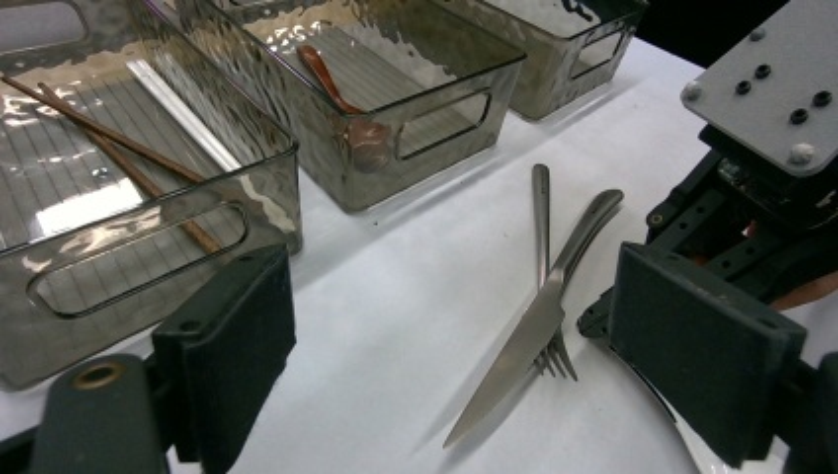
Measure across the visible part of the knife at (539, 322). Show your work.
True size ≈ 1.9 cm
Endpoints: (524, 314), (555, 332)
Size in pixels = √((555 - 524)² + (332 - 314)²) = 36 px
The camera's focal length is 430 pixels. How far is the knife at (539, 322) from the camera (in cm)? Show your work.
Distance from the camera = focal length · true size / size in pixels = 430 · 1.9 / 36 = 22.7 cm
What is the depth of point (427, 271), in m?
0.260
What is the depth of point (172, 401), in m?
0.064
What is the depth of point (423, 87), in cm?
39.3
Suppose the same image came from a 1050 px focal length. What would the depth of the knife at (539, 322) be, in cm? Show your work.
Distance from the camera = focal length · true size / size in pixels = 1050 · 1.9 / 36 = 55.4 cm
